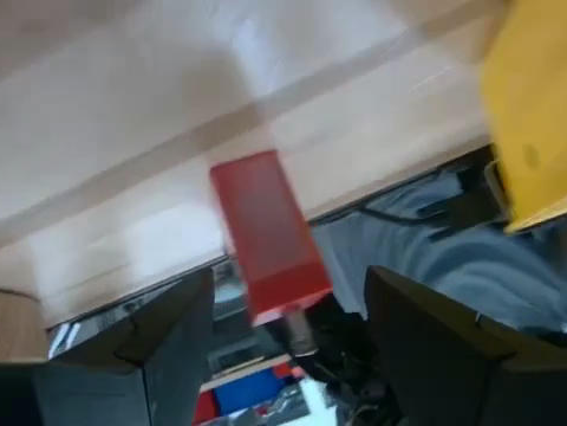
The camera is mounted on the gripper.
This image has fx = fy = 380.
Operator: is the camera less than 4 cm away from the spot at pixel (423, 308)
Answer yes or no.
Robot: No
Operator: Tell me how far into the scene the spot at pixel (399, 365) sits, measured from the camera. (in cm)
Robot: 8.7 cm
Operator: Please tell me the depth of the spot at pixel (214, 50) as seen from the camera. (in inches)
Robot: 3.5 in
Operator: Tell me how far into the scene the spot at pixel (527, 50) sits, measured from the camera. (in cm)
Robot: 11.3 cm
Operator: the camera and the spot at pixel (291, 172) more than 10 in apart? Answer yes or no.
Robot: No
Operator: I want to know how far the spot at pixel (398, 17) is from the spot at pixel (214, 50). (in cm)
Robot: 5.1 cm
